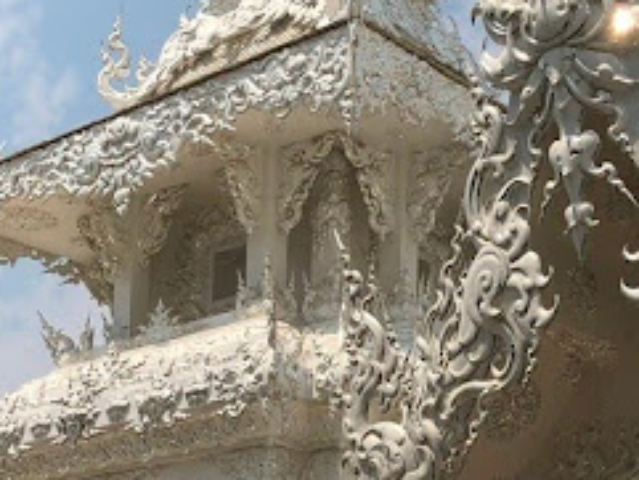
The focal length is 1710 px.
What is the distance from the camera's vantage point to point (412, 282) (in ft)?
46.5

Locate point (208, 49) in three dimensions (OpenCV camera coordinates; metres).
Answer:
(-1.03, -1.77, 15.88)

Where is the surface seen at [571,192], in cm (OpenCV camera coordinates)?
(80, -15, 551)

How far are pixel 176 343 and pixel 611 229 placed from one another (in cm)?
806

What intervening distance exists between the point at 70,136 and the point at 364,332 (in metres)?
9.10

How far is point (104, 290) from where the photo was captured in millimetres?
16413

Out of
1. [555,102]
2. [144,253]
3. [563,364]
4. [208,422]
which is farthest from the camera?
[144,253]

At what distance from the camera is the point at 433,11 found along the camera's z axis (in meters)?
16.7

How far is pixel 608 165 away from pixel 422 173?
891cm

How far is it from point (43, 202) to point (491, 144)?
396 inches

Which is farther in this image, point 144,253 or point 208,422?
point 144,253

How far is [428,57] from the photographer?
45.4 ft

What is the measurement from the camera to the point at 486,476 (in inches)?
263

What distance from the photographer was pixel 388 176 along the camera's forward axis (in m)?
14.3

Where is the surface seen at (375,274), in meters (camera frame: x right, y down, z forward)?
(0.46, 0.28, 14.15)

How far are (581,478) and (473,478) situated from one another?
466 mm

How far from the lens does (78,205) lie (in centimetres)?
1543

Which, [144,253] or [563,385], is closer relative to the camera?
[563,385]

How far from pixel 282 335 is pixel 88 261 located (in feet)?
14.1

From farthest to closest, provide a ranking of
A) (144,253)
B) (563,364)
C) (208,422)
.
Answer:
(144,253)
(208,422)
(563,364)

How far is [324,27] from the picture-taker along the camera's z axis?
13326 mm

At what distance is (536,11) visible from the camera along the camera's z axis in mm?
5572

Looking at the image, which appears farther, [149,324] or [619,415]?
[149,324]
